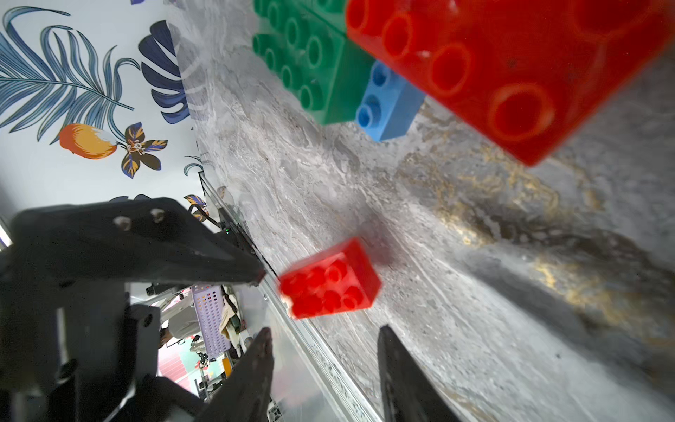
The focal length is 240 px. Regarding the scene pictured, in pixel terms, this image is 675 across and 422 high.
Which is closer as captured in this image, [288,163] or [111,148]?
[288,163]

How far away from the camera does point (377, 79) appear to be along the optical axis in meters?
0.091

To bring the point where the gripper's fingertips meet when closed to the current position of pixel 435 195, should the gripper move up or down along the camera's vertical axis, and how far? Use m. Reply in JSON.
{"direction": "up", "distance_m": 0.055}

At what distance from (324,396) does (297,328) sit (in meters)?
0.083

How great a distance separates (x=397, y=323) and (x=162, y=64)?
2.251ft

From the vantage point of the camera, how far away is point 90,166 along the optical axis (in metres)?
0.535

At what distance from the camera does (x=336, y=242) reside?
18.4cm

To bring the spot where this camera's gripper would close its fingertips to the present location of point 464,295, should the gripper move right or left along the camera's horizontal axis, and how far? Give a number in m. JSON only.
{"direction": "right", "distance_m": 0.062}

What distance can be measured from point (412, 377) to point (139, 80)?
0.714m

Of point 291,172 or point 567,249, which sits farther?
point 291,172

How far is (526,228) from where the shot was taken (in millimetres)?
83

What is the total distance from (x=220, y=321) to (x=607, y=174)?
0.948m

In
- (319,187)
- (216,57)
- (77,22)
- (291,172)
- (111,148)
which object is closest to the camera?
(319,187)

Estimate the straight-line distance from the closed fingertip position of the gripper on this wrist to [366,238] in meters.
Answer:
0.070

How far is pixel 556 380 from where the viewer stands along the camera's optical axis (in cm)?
8.8

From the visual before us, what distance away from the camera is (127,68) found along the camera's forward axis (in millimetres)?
513

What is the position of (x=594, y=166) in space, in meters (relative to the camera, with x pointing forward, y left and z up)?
(0.066, -0.075, 0.010)

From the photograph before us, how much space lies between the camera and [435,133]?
99 mm

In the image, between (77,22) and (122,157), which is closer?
(77,22)

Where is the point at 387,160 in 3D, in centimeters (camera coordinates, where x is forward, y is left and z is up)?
(12.3, -3.1, 2.2)

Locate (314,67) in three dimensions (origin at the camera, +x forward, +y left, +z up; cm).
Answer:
(8.9, 0.5, 4.9)

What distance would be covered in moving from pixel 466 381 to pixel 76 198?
0.779 meters

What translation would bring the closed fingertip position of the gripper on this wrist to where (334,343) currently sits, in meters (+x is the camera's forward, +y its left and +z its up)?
(0.143, -0.006, -0.078)

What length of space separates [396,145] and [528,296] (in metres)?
0.078

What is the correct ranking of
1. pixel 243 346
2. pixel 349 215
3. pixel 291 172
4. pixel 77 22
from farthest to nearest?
pixel 243 346 → pixel 77 22 → pixel 291 172 → pixel 349 215

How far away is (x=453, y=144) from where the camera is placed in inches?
3.73

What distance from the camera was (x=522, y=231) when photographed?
0.084 meters
